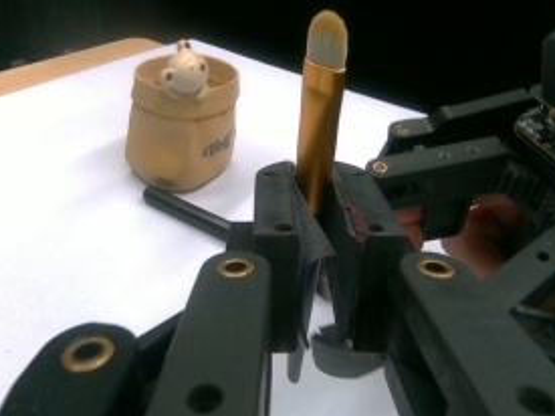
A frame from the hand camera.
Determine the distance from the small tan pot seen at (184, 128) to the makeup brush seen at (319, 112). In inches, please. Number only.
8.2
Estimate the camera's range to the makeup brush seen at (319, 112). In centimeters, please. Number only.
9.6
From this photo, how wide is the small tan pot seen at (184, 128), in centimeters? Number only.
7.5
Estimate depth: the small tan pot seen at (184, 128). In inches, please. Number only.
11.5
